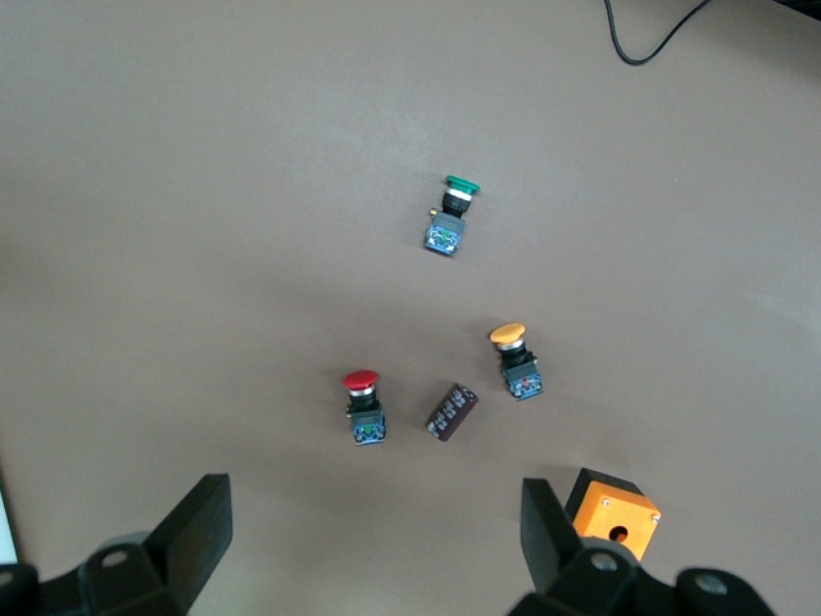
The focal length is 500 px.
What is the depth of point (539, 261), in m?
0.547
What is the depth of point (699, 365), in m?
0.568
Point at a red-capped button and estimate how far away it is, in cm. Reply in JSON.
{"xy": [361, 379], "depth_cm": 54.5}
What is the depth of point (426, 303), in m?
0.554
